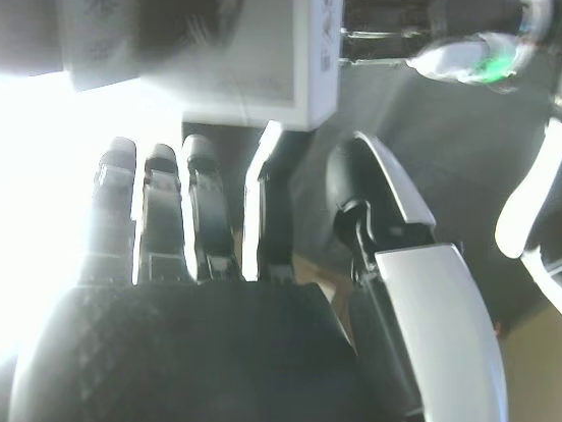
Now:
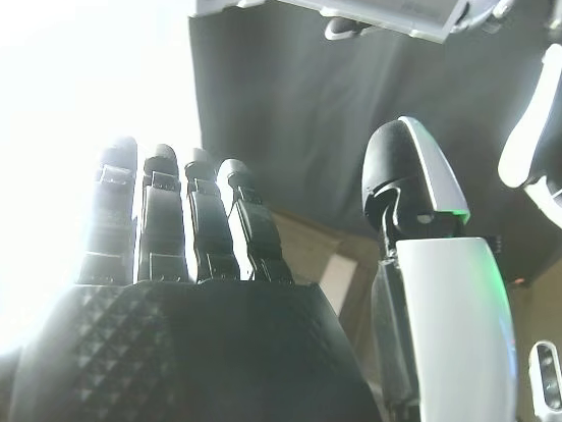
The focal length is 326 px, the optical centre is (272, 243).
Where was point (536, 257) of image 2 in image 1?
[519, 306]
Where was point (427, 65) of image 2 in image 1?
[423, 112]
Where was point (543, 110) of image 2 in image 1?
[545, 186]
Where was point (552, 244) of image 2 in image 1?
[536, 295]
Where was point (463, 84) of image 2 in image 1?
[458, 133]
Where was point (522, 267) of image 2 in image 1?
[505, 315]
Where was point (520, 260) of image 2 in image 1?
[504, 308]
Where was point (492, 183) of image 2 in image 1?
[480, 233]
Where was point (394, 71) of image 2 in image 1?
[389, 115]
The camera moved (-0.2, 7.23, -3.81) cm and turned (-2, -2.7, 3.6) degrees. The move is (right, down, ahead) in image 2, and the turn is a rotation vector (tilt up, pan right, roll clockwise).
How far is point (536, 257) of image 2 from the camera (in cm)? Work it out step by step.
Match in image 1: (519, 306)
Lens distortion: too large to triangulate
Depth by eye: about 101.3 cm
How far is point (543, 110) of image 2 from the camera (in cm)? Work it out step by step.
Match in image 1: (545, 186)
Lens distortion: too large to triangulate
Depth by eye: about 42.7 cm
